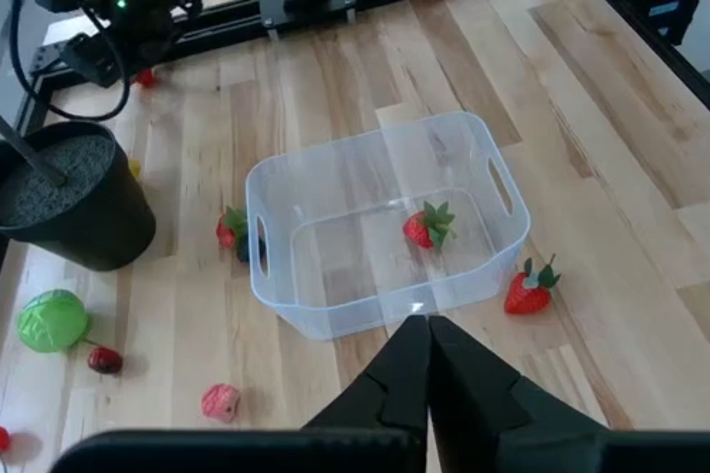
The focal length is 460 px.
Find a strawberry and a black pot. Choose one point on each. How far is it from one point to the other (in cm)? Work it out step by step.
Strawberry: at (528, 289), depth ≈ 34.9 cm
Black pot: at (100, 233), depth ≈ 38.5 cm
Offset across the image ≈ 35.3 cm
Depth offset = 38.5 − 34.9 = 3.6 cm
Straight-line distance = √(offset across the image² + depth offset²) = √(35.3² + 3.6²) = 35.5 cm
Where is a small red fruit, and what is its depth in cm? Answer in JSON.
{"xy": [107, 362], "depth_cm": 36.3}
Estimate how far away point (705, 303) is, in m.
0.340
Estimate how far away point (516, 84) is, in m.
0.494
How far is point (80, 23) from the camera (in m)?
0.677
